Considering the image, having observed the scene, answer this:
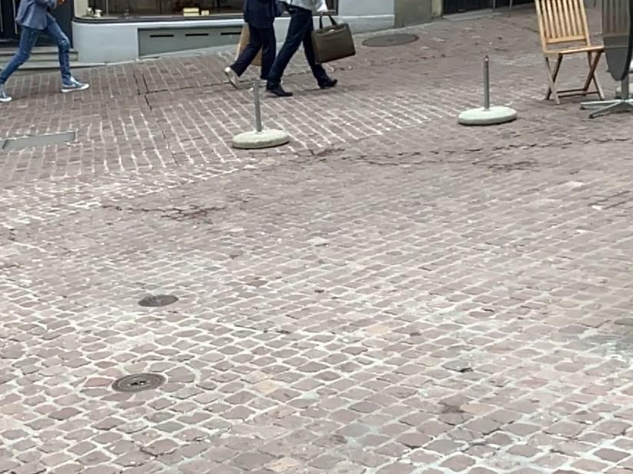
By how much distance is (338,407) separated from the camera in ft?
13.3

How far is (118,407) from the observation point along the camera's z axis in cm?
425

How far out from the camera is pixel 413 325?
191 inches

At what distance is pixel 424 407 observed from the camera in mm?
3991

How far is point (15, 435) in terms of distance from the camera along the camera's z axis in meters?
4.06
